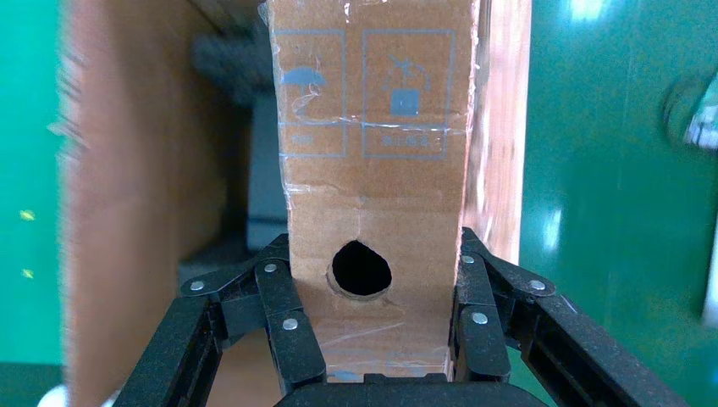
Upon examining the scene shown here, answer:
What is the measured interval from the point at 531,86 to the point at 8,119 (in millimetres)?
643

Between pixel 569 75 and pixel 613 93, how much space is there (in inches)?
2.39

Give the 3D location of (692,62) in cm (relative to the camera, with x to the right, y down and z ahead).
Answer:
(40.1, -17.6, 44.4)

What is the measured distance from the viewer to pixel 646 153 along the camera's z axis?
1.509 ft

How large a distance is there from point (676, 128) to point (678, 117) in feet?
0.044

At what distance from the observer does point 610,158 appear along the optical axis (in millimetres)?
461

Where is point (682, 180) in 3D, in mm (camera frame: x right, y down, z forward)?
(408, -35, 465)

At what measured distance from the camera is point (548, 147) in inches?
18.03

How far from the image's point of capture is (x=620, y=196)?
46.9cm

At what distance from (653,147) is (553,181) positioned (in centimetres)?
13.1

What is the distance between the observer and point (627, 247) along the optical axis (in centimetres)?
47.9

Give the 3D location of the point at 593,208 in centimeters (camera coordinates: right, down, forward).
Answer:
(29.8, 0.1, 47.2)

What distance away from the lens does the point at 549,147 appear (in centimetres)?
45.8

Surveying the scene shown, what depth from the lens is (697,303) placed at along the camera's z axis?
49.1 cm

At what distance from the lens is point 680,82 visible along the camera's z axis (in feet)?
1.468

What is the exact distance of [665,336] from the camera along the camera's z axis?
1.635 ft

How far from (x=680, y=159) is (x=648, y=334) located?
0.236 meters

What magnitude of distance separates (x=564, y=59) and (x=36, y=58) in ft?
2.085
